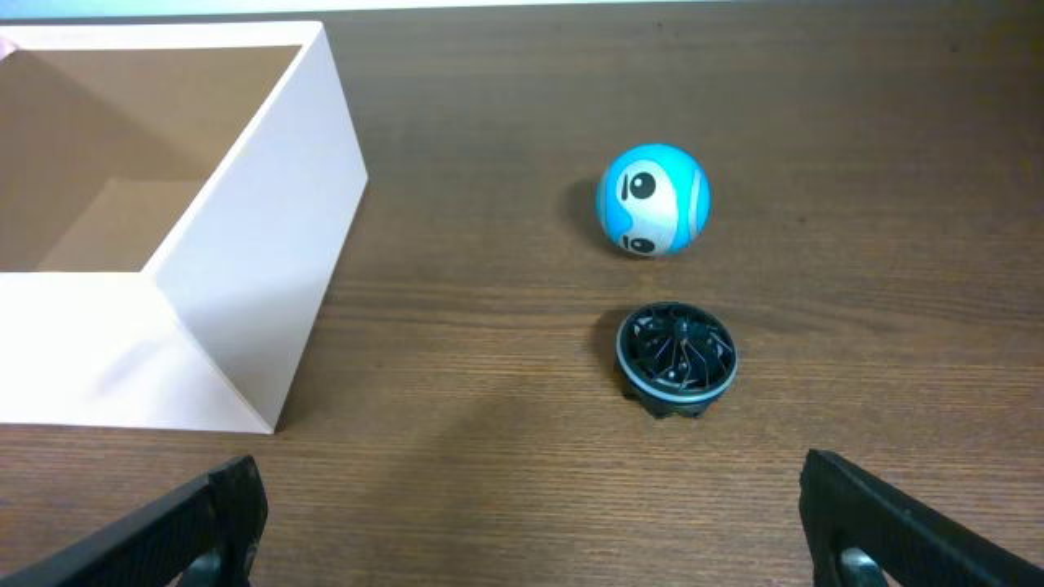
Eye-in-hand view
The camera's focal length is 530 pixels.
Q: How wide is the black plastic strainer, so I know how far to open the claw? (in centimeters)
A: 5.1 centimetres
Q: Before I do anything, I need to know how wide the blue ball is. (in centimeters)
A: 5.7 centimetres
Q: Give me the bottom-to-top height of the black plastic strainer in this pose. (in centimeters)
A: 2.6 centimetres
